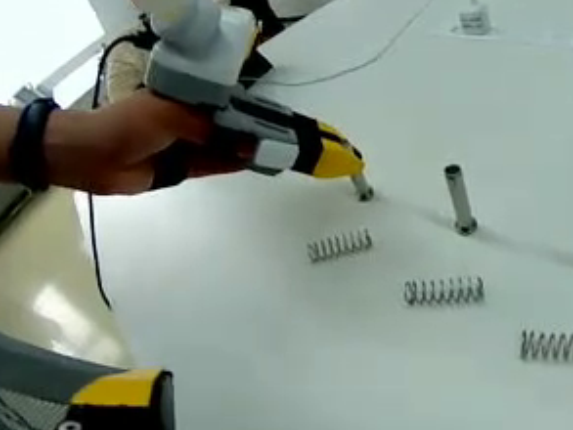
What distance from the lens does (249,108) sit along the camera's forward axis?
1.042 feet

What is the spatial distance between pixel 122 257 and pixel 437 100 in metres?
0.41

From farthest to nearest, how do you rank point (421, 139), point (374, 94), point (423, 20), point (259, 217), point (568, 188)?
point (423, 20) > point (374, 94) > point (259, 217) > point (421, 139) > point (568, 188)

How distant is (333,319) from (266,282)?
0.08m

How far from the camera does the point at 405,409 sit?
21.1 centimetres

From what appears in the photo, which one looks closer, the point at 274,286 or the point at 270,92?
the point at 274,286

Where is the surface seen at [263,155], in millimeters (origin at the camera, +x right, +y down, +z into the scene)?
(-17, -41, 283)

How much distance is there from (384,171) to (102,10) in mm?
4552

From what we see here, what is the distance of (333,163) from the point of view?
31.3cm

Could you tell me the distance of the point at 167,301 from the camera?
1.246 ft

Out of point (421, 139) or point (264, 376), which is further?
point (421, 139)

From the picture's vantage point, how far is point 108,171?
267mm

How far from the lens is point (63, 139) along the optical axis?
25.3 centimetres

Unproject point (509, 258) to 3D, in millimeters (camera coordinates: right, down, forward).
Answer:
(147, 32, 244)

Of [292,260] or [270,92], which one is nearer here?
[292,260]

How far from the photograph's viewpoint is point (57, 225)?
2.87m

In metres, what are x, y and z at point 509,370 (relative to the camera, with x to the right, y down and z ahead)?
(0.119, 0.091, 0.195)

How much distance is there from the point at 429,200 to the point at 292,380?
0.18 metres

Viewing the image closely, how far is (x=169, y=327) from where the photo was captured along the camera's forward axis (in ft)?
1.16

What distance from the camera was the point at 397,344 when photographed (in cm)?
24.3

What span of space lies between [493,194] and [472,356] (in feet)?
0.45

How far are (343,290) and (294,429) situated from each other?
108 millimetres

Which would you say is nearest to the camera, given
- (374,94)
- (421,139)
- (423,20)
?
(421,139)
